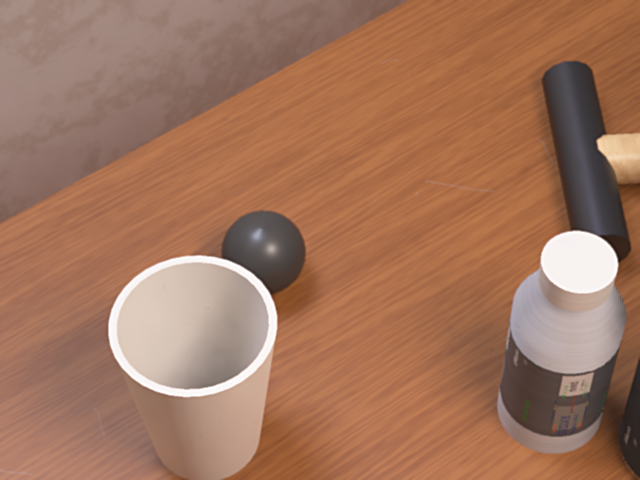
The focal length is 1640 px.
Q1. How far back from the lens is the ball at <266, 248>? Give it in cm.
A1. Estimated at 74.8 centimetres.

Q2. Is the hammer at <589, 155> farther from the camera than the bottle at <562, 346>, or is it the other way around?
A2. It's the hammer.

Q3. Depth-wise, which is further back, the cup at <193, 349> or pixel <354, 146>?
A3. Probably pixel <354, 146>.

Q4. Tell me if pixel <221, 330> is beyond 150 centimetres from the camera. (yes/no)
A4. no

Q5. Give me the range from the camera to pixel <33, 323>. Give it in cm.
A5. Depth: 76.9 centimetres.

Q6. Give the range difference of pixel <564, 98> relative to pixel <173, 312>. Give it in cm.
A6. The gap is 11.8 centimetres.

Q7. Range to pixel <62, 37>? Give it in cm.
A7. Somewhere near 115.4 centimetres.

